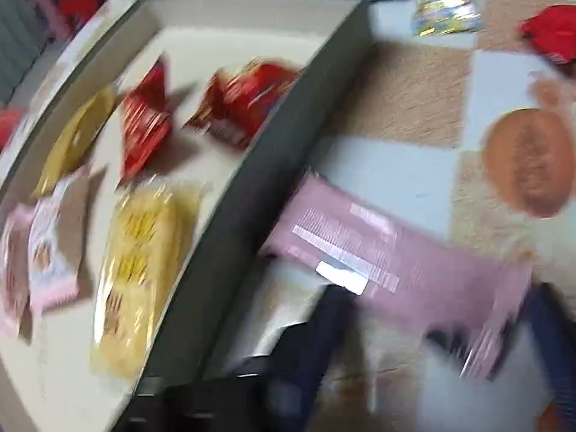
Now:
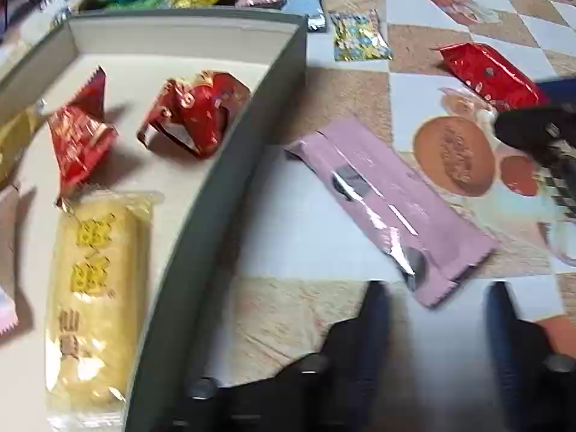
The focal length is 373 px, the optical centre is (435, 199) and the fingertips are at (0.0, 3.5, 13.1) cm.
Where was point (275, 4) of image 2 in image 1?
out of view
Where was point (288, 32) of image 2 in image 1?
[346, 10]
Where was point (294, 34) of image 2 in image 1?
[352, 13]
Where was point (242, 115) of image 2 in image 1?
[274, 114]
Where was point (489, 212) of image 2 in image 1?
[555, 240]
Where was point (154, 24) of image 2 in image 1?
[222, 1]
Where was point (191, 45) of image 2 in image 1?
[260, 21]
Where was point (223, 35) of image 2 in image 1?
[288, 11]
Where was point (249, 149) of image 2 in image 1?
[292, 145]
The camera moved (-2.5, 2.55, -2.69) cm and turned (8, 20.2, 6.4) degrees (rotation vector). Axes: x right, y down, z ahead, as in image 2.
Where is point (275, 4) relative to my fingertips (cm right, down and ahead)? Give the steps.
Same point in image 1: out of view, so can't triangulate
Depth by eye ≈ 21.7 cm
Right of the camera ≈ -11.2 cm
Down from the camera ≈ -13.6 cm
Offset = (right, down, depth) - fingertips = (-11.2, -13.6, 21.7) - (0.0, 3.5, 13.1) = (-11.2, -17.1, 8.6) cm
Between the fingers? no
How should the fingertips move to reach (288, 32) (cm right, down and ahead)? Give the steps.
Same point in image 1: (346, 10)
Lens distortion: too large to triangulate
Depth by eye ≈ 17.2 cm
Right of the camera ≈ -7.8 cm
Down from the camera ≈ -8.9 cm
Offset = (right, down, depth) - fingertips = (-7.8, -8.9, 17.2) - (0.0, 3.5, 13.1) = (-7.8, -12.4, 4.1) cm
Between the fingers? no
